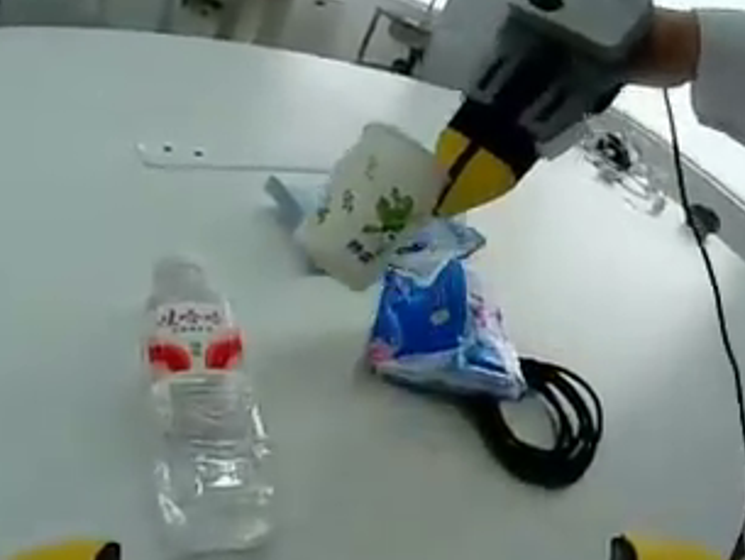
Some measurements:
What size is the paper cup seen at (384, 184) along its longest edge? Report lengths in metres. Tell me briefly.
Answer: I'd say 0.086 m.
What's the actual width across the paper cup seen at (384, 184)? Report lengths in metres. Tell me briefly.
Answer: My estimate is 0.053 m.
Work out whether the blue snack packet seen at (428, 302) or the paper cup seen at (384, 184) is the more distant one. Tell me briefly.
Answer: The blue snack packet lies farther out.
